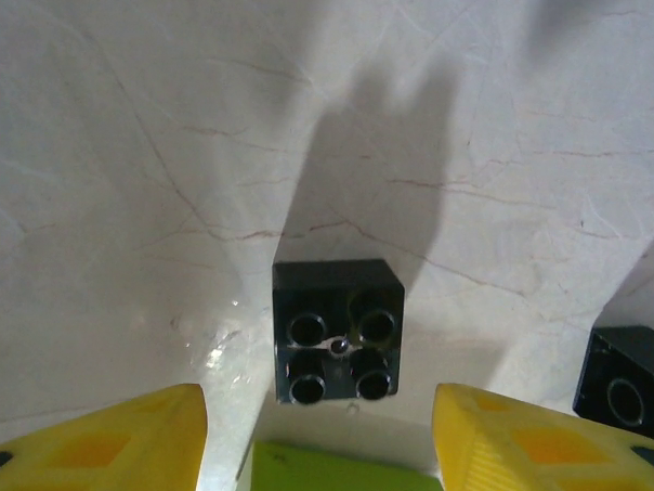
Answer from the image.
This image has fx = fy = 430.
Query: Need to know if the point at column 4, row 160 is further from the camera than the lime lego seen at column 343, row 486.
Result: no
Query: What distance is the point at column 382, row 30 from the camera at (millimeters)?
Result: 101 millimeters
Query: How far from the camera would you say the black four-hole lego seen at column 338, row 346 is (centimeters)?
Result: 10.6 centimeters
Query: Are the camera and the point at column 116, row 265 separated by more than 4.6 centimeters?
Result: yes
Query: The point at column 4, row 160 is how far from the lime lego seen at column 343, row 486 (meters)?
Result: 0.125 meters
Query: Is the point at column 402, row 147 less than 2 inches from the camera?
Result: no
